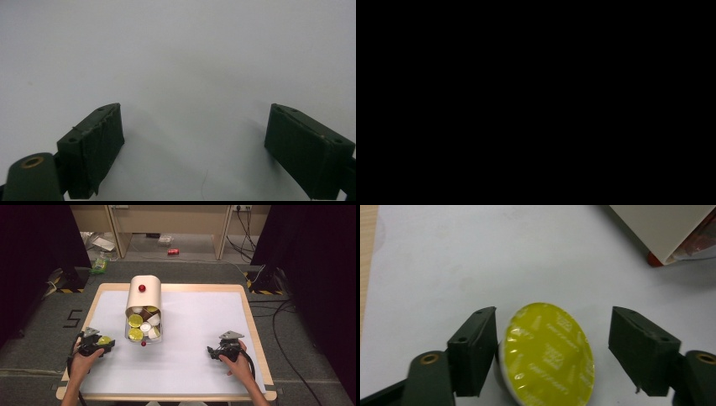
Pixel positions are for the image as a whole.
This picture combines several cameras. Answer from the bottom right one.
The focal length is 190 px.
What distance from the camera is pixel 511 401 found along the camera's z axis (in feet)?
0.349

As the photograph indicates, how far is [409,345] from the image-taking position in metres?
0.119

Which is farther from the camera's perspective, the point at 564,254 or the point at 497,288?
the point at 564,254

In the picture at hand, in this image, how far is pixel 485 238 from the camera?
169 mm

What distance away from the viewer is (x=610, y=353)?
12.2 cm

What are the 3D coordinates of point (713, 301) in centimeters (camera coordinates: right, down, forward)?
(13.9, -0.3, 14.7)

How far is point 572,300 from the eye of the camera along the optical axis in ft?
0.462

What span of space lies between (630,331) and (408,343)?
0.422ft

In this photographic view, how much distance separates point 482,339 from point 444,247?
12.2 cm

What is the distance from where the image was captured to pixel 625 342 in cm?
8.3

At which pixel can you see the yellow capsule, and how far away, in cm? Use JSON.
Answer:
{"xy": [548, 353], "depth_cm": 7.9}

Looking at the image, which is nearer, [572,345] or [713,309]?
[572,345]

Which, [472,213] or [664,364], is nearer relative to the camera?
[664,364]

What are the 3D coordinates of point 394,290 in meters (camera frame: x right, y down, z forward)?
(-0.106, -0.011, 0.138)

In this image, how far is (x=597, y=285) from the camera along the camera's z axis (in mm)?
149

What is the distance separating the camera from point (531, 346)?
0.079 meters

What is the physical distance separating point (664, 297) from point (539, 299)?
99mm

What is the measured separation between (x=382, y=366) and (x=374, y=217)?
0.577 feet
